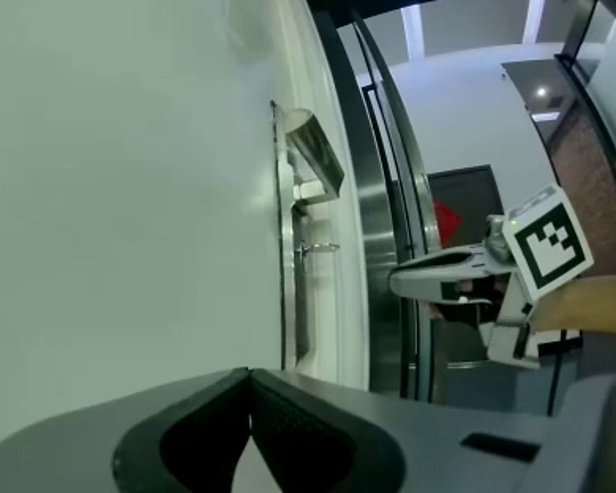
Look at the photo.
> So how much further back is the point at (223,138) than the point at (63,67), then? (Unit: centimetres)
12.1 cm
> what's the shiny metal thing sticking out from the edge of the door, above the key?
a door handle
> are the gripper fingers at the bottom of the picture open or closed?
closed, or nearly so
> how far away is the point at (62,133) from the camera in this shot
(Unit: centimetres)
6.1 cm
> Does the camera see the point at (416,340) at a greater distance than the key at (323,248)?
Yep
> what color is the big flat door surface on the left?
white
